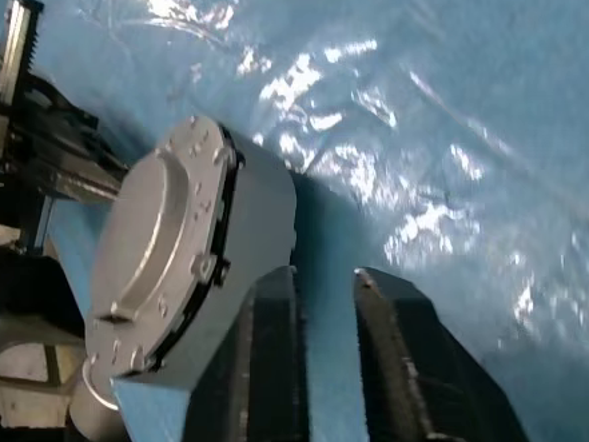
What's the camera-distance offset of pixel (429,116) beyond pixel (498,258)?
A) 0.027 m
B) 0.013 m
A
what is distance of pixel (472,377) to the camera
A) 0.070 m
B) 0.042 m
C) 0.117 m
A
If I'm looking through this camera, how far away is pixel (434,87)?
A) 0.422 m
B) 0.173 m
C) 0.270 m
B
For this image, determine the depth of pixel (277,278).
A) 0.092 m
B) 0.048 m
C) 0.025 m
A
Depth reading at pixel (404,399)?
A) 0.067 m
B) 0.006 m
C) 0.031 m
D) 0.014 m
A
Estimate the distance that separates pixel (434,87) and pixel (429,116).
0.010 m
